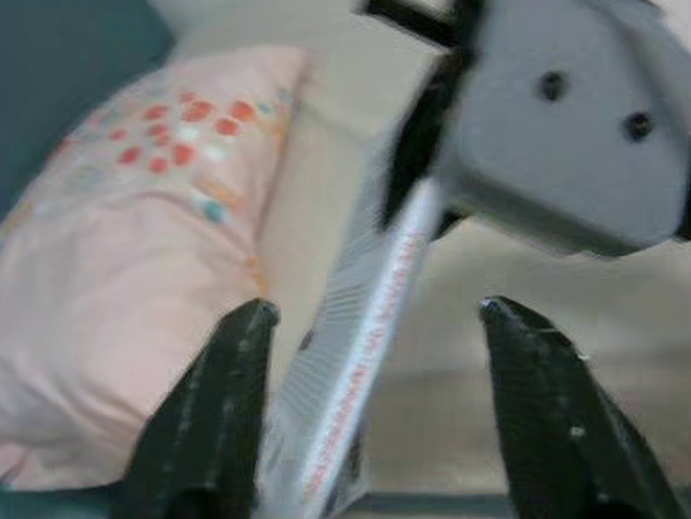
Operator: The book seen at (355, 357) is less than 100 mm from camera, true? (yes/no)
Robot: no
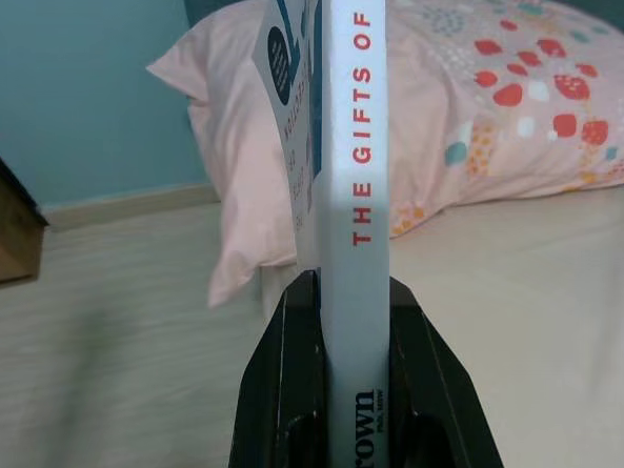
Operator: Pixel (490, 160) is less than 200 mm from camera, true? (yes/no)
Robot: no
